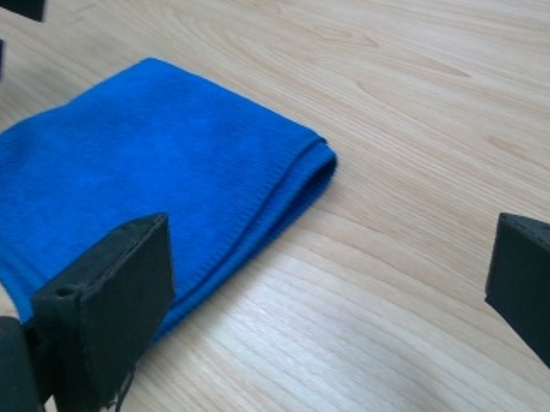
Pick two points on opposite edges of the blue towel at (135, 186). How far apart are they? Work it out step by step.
Physical span ≈ 14.1 cm
Edges: (3, 284), (249, 102)
Span in the image = √((249 - 3)² + (284 - 102)²) = 306 px
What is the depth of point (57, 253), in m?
0.16
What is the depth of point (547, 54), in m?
0.26
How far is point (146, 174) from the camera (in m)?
0.19
